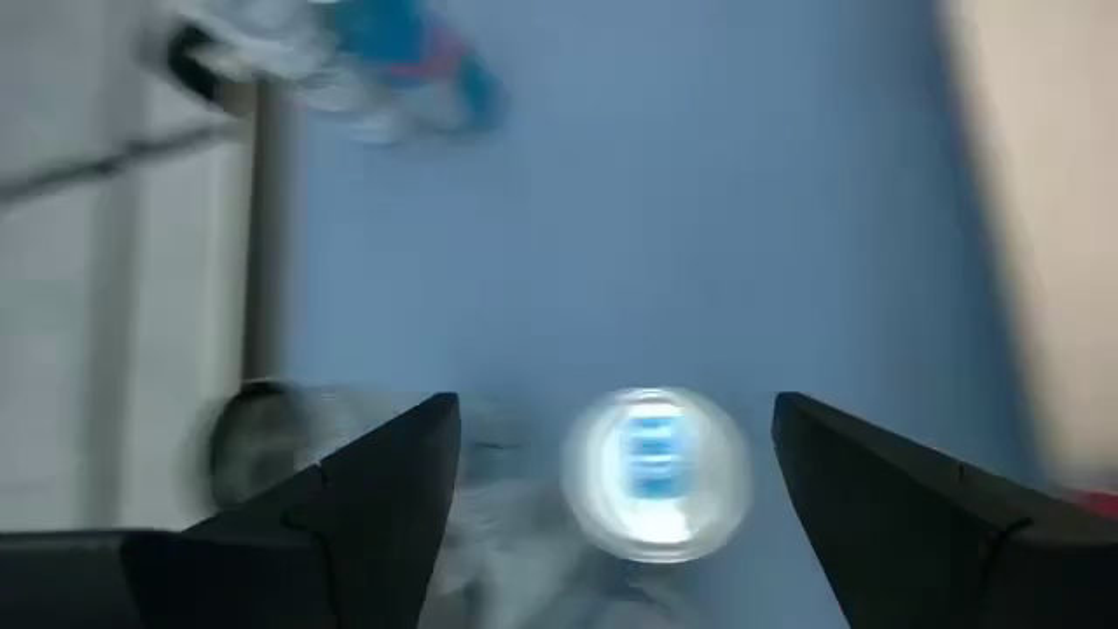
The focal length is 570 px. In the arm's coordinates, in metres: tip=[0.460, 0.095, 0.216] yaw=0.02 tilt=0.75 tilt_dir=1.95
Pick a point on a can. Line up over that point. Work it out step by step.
Can: pixel (655, 474)
Where the gripper would land: (667, 453)
Gap right in the image ≈ -0.004 m
Gap up in the image ≈ -0.006 m
Image right, in the arm's axes = (cos(yaw), sin(yaw)) = (cos(0.02), sin(0.02)) = (1.000, 0.020)
Image up, in the arm's axes = (-sin(yaw), cos(yaw)) = (-0.020, 1.000)
Move = gap right × image right + gap up × image up = -0.004 × (1.000, 0.020) + (-0.006) × (-0.020, 1.000) = (-0.004, -0.006) m
Goal = tip + move = (0.460, 0.095) + (-0.004, -0.006) = (0.456, 0.089) m
Distance to move = √((-0.004)² + (-0.006)²) = 0.007 m
Lined up before the move (within 0.02 m)? 0.007 < 0.02, so yes
